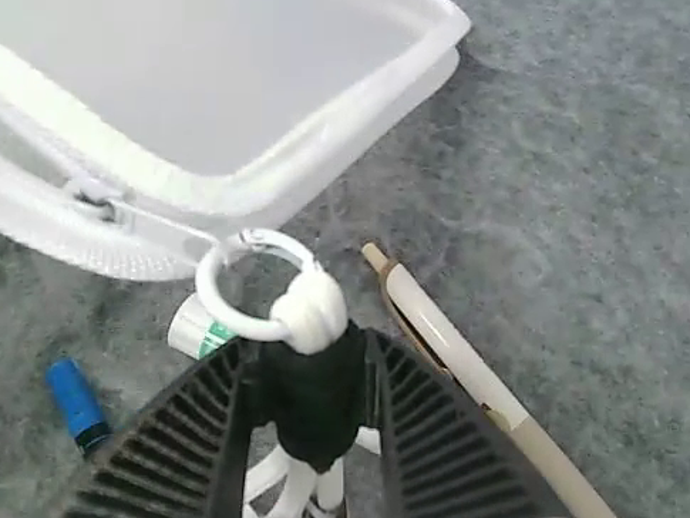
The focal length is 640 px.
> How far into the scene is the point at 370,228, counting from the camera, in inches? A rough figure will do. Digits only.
9
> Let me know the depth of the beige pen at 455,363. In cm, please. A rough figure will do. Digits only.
21
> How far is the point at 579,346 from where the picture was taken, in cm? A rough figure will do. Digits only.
22
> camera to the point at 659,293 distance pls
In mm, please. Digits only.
227
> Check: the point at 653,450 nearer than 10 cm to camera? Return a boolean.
false
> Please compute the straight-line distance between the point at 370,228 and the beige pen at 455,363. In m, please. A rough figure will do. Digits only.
0.06
